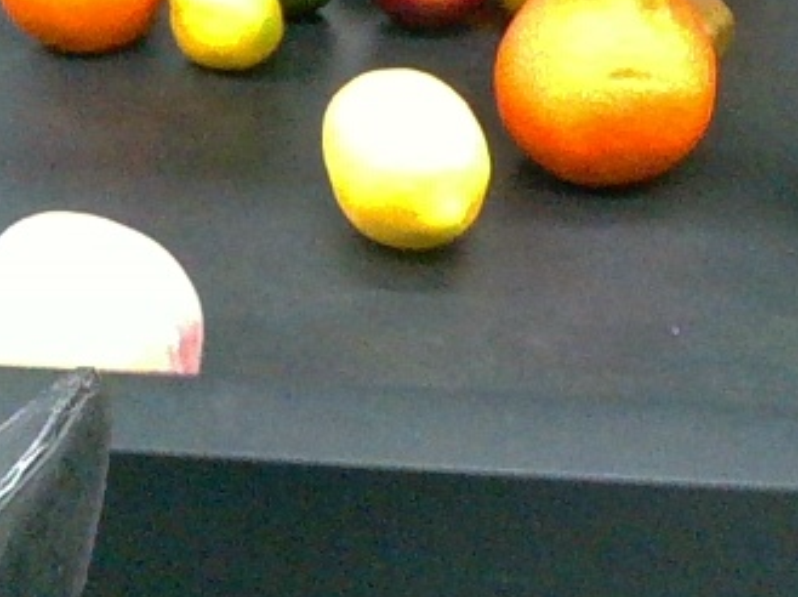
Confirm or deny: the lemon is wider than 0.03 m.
yes
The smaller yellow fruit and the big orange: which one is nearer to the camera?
the big orange
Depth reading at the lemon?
It's roughly 0.367 m from the lens.
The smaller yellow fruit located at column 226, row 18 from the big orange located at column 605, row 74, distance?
Around 0.225 m.
